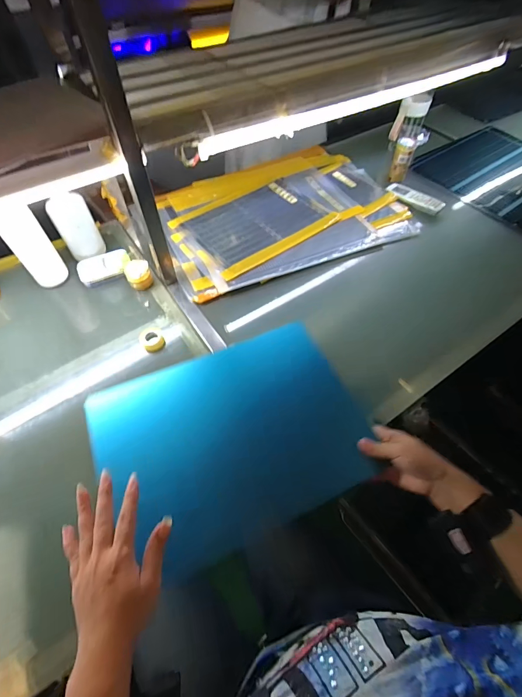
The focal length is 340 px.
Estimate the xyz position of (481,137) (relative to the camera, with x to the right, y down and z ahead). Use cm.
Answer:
(69.0, -66.3, 102.1)

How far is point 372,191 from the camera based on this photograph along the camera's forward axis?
90.3cm

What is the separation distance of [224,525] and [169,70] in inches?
31.84

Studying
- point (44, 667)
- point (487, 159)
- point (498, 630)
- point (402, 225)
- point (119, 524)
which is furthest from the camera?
point (487, 159)

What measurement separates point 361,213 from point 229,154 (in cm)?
75.4

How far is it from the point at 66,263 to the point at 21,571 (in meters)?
0.583

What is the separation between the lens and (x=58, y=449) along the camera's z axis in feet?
1.859

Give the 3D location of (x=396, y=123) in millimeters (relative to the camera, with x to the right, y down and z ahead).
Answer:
(397, -659, 954)

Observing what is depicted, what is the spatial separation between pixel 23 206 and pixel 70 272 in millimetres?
166

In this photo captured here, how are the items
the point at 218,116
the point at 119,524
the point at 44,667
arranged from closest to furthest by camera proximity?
1. the point at 119,524
2. the point at 44,667
3. the point at 218,116

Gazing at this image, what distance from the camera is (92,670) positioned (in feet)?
1.016

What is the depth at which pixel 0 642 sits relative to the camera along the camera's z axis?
433mm

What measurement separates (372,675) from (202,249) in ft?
2.463

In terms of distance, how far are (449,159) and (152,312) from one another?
101.2 centimetres

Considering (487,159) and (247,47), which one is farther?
(487,159)

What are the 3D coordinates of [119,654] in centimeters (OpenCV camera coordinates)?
(-13.1, 28.1, 32.3)

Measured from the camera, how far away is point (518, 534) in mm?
402

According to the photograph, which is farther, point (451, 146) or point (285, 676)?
point (451, 146)

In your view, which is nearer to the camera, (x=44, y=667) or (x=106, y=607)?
(x=106, y=607)

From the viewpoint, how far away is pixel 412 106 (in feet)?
2.982

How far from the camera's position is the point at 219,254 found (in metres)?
0.776

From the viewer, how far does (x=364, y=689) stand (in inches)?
9.27

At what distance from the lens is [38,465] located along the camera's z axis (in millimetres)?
549
